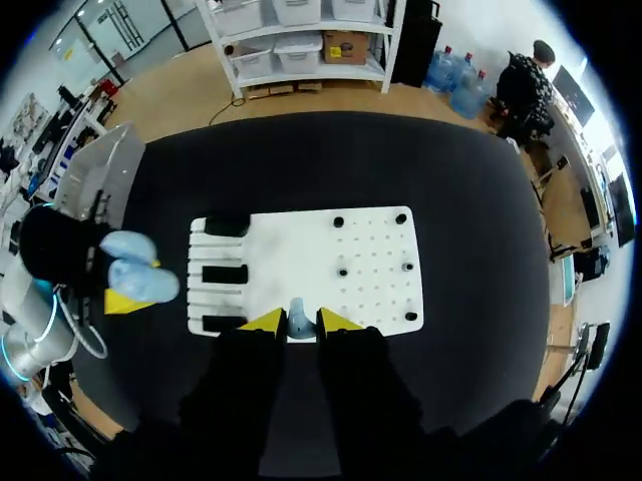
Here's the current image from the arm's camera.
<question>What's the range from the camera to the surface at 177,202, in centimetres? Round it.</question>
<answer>Close to 29 cm.</answer>
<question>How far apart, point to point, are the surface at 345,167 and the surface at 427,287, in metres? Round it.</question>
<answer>Best guess: 0.19 m.</answer>
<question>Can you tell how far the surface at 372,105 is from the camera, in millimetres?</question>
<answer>It's 1264 mm away.</answer>
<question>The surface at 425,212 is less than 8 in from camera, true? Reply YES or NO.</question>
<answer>NO</answer>
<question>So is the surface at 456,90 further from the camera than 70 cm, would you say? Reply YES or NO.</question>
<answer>YES</answer>
